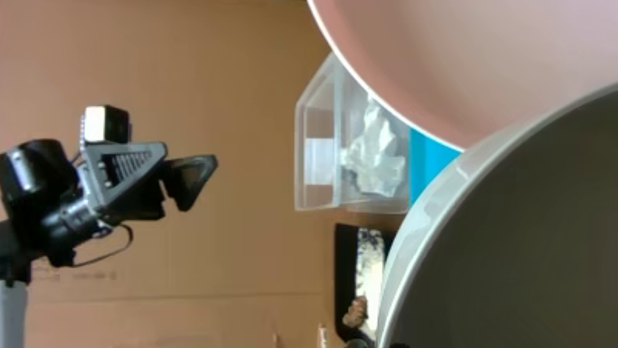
In this photo, of the point at (467,133) and the point at (173,247), the one closer to the camera is the point at (467,133).
The distance between the lens and the point at (67,311) is 111.7 cm.
Taking depth into account, the point at (104,42) and the point at (173,247) are 44.7 cm apart.
The depth of the point at (134,273) is 112.5 cm.
The distance between the lens and the point at (159,79) is 110.4 cm.
From the lens, the point at (288,187) is about 115.9 cm away.
